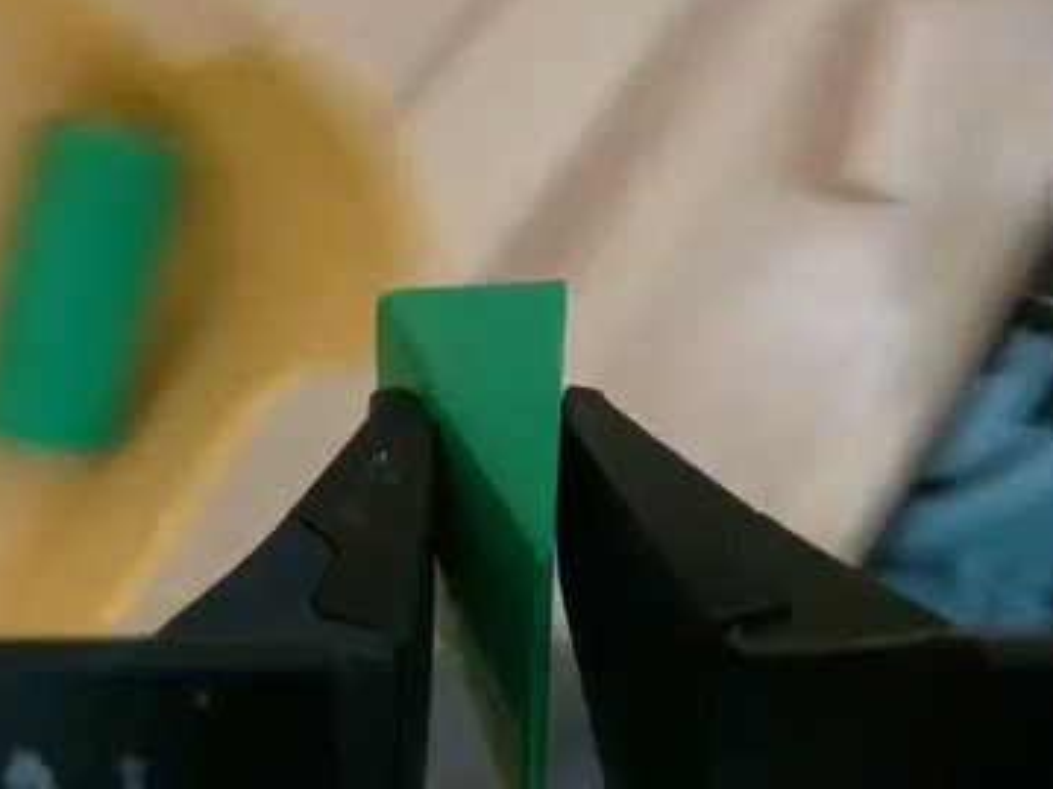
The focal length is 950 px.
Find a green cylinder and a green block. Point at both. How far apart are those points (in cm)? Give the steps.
Green cylinder: pixel (74, 283), depth ≈ 17.7 cm
Green block: pixel (479, 464), depth ≈ 8.9 cm
Difference in the image plane ≈ 7.0 cm
Depth difference = 17.7 - 8.9 = 8.8 cm
Straight-line distance = √(difference in the image plane² + depth difference²) = √(7.0² + 8.8²) = 11.2 cm
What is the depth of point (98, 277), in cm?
17.8
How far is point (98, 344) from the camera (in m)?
0.178
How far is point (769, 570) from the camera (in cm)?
6.3
